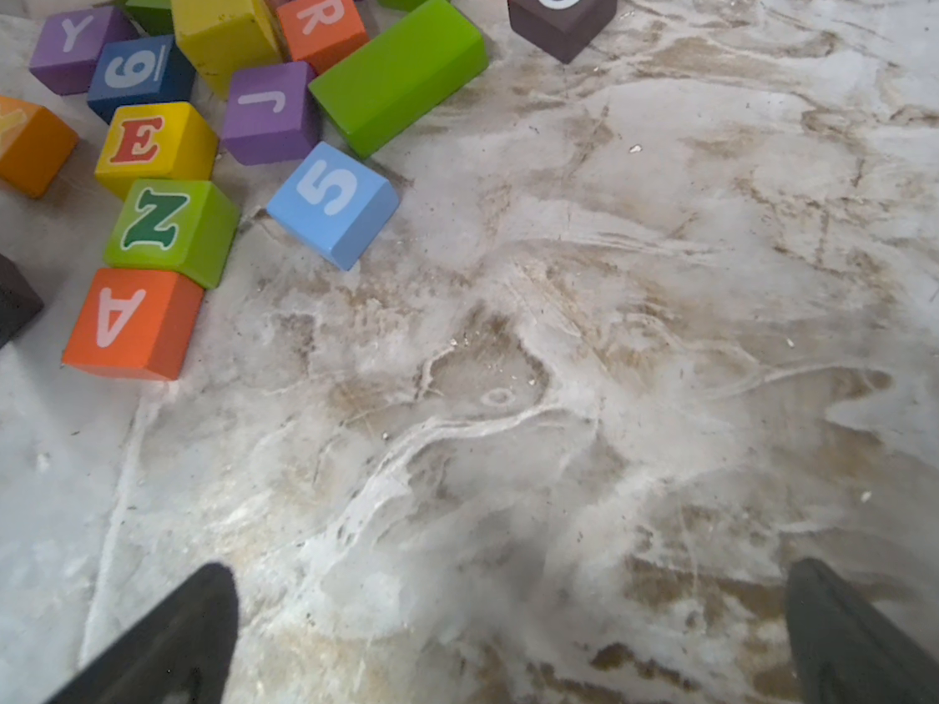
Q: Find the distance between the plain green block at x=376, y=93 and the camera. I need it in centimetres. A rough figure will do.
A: 20 cm from the camera.
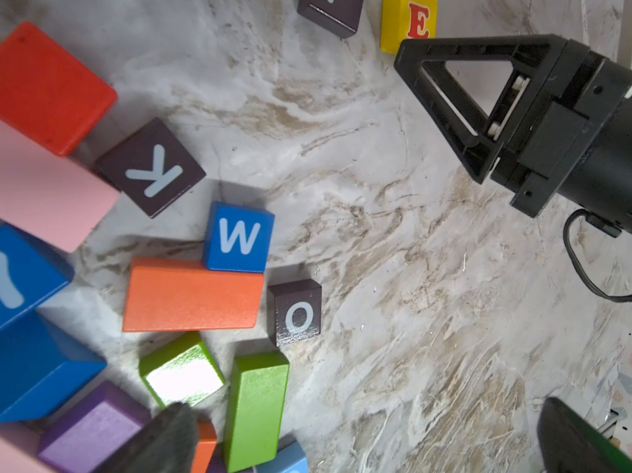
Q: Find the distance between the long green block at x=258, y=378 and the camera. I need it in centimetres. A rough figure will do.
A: 19 cm from the camera.
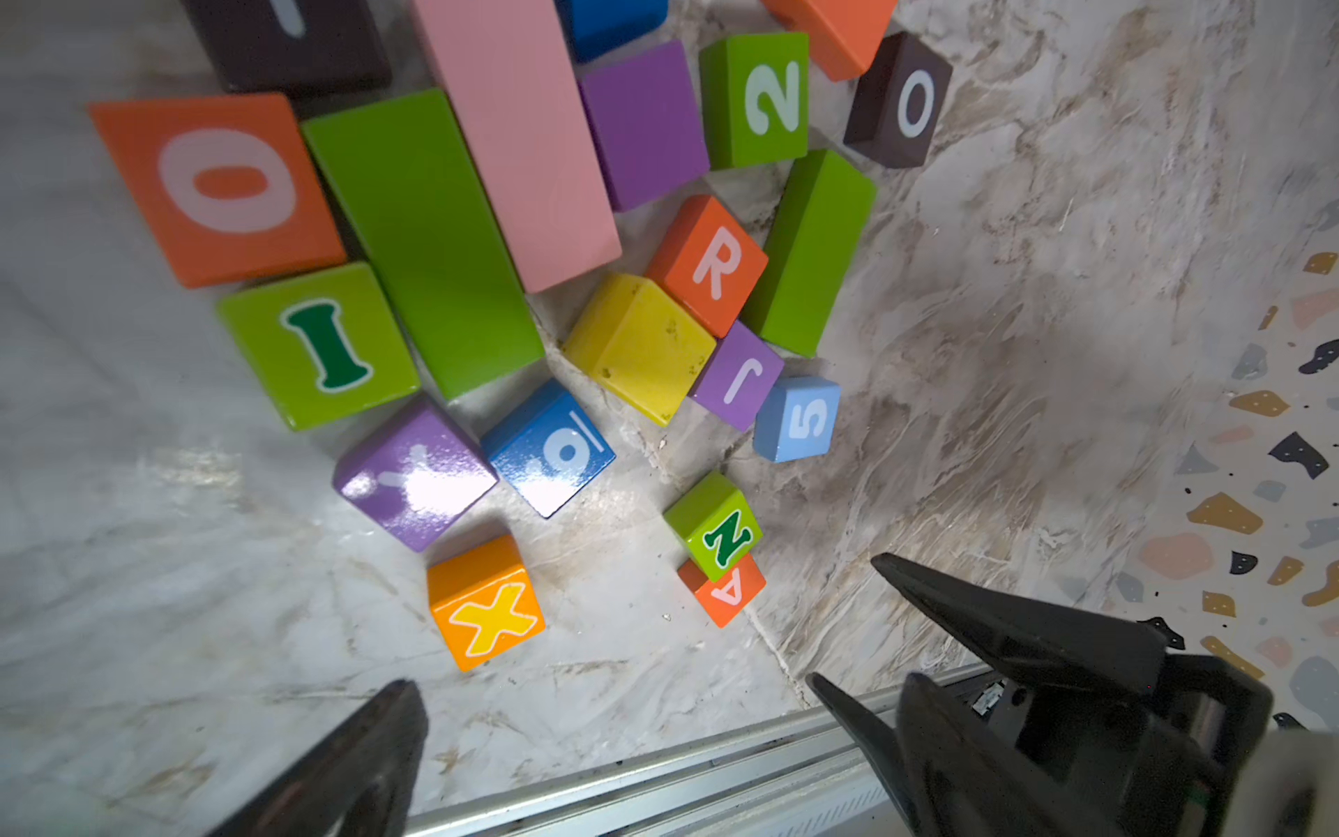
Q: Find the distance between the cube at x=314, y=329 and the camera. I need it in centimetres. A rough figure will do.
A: 10 cm from the camera.
